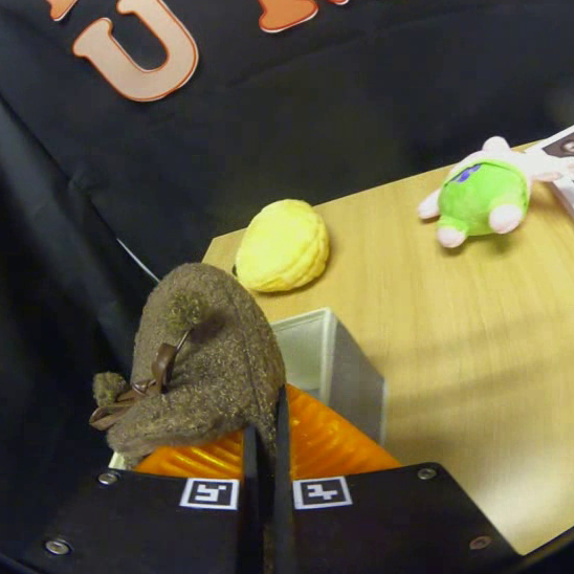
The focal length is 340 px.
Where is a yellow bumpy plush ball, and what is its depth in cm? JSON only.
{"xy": [281, 245], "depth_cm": 49.9}
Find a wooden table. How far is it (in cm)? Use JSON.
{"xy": [501, 346], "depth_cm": 29.5}
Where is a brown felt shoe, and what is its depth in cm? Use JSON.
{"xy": [207, 367], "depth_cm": 12.6}
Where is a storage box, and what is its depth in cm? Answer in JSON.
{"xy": [338, 361], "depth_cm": 23.2}
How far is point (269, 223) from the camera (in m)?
0.53
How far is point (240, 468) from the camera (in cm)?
8.0
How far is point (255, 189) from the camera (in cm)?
78.0
